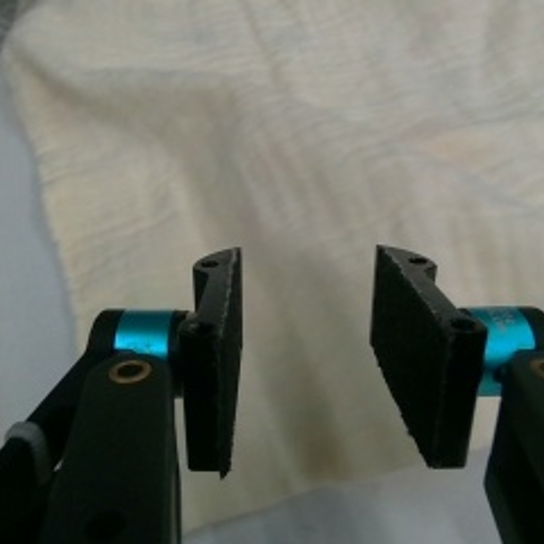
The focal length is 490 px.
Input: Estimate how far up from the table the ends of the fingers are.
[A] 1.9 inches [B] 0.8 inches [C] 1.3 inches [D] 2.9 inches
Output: [A] 1.9 inches
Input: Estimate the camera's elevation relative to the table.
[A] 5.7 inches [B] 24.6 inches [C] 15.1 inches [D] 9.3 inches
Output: [A] 5.7 inches
